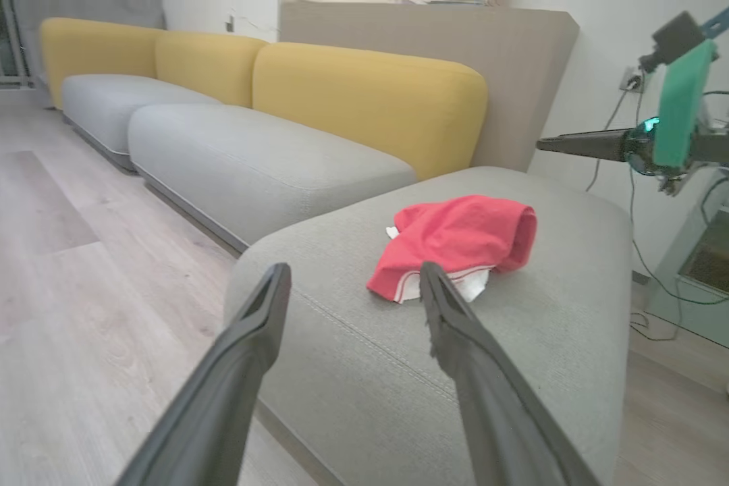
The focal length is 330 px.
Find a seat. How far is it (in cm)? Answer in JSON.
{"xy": [358, 390], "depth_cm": 38.2}
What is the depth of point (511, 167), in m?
1.25
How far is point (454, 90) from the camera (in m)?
1.09
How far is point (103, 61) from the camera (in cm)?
211.1
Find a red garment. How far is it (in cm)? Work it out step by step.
Pixel: (469, 233)
Opposite edges: (379, 261), (536, 218)
Size in the image = √((536 - 379)² + (261 - 218)²) = 163 px
Actual size ≈ 20.2 cm
Distance = focal length × actual size / size in the image = 330 × 20.2 / 163 = 40.9 cm
